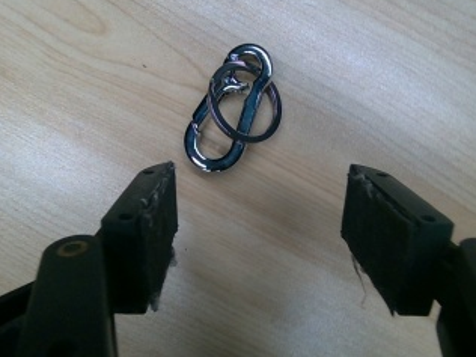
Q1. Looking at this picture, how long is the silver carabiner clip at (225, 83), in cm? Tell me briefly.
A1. Taking its longest dimension, the silver carabiner clip at (225, 83) measures about 4.7 cm.

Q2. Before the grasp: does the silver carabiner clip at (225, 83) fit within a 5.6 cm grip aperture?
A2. Yep.

